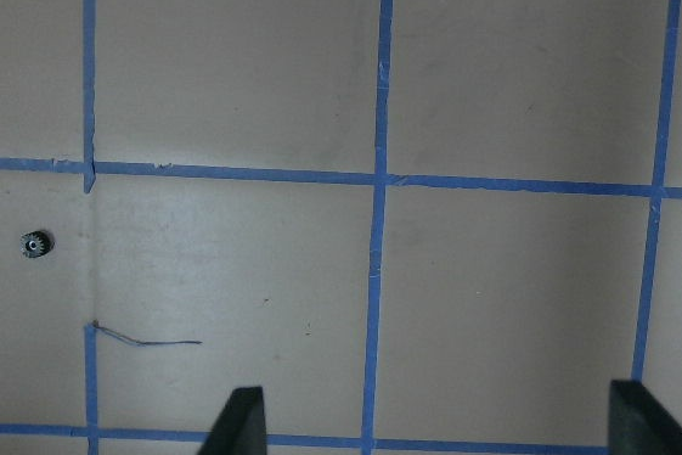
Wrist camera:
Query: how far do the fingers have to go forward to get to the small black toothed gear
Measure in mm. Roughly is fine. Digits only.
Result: 317
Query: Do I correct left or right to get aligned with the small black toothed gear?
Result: left
